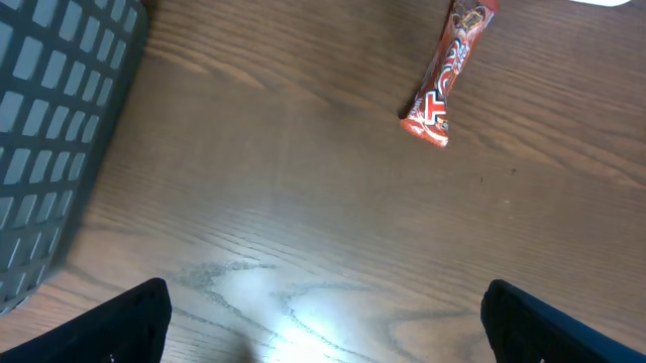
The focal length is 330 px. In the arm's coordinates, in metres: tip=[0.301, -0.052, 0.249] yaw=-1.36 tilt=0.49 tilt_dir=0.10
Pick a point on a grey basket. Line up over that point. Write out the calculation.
Grey basket: at (73, 40)
Spot straight below the gripper: (310, 219)
Gap right in the picture ≈ -0.177 m
Gap up in the picture ≈ 0.139 m
Picture right, in the arm's axes = (cos(yaw), sin(yaw)) = (cos(-1.36), sin(-1.36)) = (0.209, -0.978)
Picture up, in the arm's axes = (-sin(yaw), cos(yaw)) = (0.978, 0.209)
Move = gap right * picture right + gap up * picture up = -0.177 * (0.209, -0.978) + 0.139 * (0.978, 0.209) = (0.099, 0.202) m
Target = tip + move = (0.301, -0.052) + (0.099, 0.202) = (0.400, 0.150) m
Distance to move = sqrt(0.099^2 + 0.202^2) = 0.225 m
Lined up before the move (within 0.02 m)? 0.225 >= 0.02, so no
